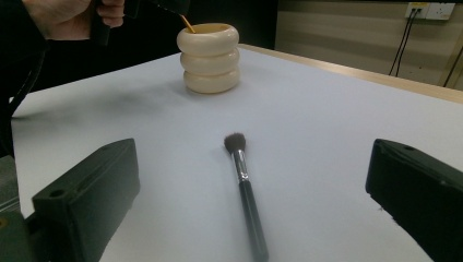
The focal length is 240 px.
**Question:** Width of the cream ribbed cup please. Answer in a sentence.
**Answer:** That'd be about 9.5 centimetres.

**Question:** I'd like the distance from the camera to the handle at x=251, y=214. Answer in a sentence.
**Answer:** Its depth is about 19.4 centimetres.

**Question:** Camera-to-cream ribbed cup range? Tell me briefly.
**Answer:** Around 36.9 centimetres.

